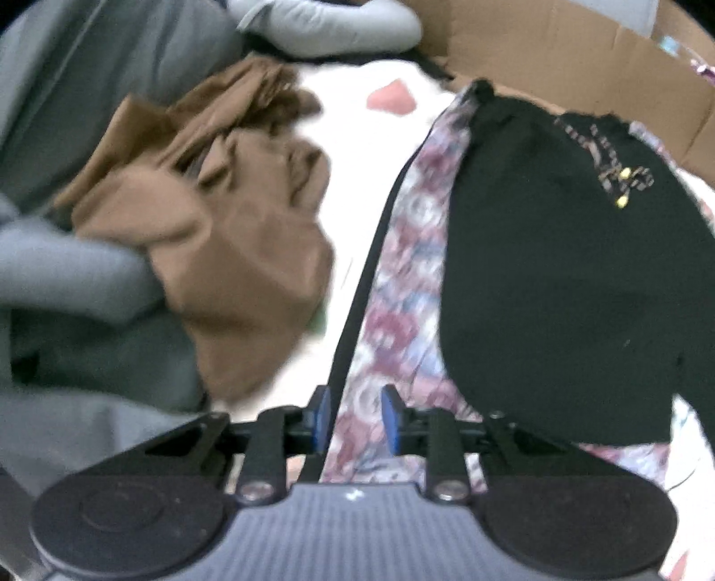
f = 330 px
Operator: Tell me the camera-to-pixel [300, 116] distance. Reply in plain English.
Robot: Close to 33.3 cm.
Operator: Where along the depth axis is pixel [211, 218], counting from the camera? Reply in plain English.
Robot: Around 17.7 cm.
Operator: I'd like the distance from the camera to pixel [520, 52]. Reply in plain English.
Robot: 42.9 cm.
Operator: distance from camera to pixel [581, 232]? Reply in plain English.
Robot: Approximately 28.7 cm.
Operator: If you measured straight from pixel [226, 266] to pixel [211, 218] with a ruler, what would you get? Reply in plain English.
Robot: Best guess: 3.0 cm.
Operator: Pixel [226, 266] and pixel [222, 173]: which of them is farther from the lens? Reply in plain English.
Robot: That would be pixel [222, 173].
